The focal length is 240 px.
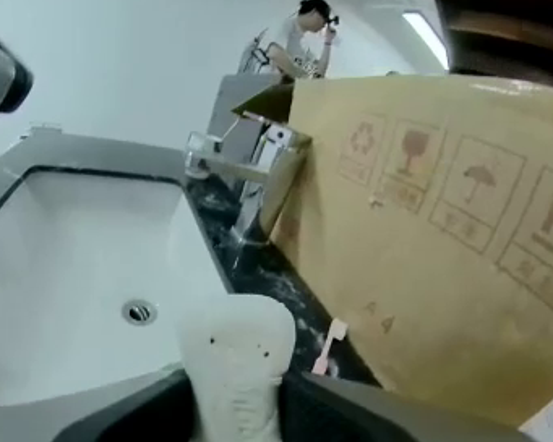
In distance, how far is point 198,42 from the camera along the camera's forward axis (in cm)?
186.7

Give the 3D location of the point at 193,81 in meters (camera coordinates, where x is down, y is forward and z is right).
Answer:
(-1.288, 2.021, -0.708)

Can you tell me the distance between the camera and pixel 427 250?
185 millimetres

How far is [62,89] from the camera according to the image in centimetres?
151.0

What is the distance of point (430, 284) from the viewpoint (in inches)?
7.12

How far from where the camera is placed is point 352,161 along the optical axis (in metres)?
0.259

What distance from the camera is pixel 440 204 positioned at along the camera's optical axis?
17.6 centimetres

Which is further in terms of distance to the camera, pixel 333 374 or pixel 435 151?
pixel 333 374

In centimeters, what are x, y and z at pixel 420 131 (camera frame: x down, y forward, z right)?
(-7.3, 18.7, 11.8)

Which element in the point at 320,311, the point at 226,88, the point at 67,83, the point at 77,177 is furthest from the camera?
the point at 67,83

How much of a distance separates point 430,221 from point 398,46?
3613 millimetres

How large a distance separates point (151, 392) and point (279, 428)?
0.053 meters

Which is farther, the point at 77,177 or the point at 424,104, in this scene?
the point at 77,177

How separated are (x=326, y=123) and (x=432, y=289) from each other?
215mm

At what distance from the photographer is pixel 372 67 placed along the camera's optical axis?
271.9 centimetres

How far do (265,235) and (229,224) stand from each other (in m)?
0.068

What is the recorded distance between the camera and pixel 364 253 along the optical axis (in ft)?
0.804

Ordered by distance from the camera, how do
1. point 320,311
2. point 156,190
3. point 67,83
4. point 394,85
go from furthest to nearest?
point 67,83 > point 156,190 > point 320,311 > point 394,85

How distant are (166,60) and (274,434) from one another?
2480 millimetres

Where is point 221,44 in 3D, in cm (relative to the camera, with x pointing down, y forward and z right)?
(-160.8, 195.9, -44.1)

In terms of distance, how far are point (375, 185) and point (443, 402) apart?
20.1 centimetres

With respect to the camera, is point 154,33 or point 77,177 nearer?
point 77,177

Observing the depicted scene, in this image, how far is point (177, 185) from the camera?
49.5 centimetres
